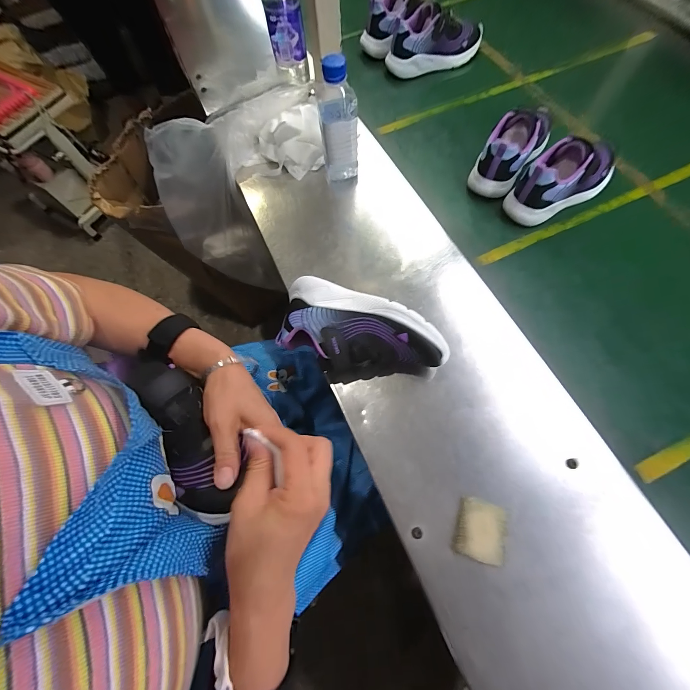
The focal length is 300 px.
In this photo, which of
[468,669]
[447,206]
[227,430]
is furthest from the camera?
[447,206]

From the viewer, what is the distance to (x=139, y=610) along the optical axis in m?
0.178

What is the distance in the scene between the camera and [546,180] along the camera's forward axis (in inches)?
17.62

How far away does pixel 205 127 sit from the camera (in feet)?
1.808

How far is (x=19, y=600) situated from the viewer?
0.140 metres

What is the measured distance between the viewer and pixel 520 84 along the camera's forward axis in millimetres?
633

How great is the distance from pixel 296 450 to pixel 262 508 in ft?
0.143

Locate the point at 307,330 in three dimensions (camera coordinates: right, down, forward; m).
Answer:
(-0.045, -0.018, 0.365)

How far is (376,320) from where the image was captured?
0.352 meters

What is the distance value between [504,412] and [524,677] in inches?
10.13

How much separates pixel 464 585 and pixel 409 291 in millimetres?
362

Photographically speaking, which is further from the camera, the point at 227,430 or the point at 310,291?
the point at 310,291

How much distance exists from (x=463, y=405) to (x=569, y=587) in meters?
0.205

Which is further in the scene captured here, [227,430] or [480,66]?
[480,66]

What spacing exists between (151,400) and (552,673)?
0.462 m

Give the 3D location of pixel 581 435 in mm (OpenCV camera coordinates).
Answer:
(289, 110, 370)

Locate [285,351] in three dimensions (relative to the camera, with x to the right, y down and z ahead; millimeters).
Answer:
(-105, 11, 537)

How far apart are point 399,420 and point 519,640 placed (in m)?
0.244

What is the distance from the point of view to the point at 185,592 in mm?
212

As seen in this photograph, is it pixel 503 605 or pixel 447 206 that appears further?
pixel 447 206

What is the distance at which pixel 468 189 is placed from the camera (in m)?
0.551

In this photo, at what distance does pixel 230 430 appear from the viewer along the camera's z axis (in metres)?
0.256

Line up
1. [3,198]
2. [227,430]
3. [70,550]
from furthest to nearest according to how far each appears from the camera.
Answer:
[3,198], [227,430], [70,550]
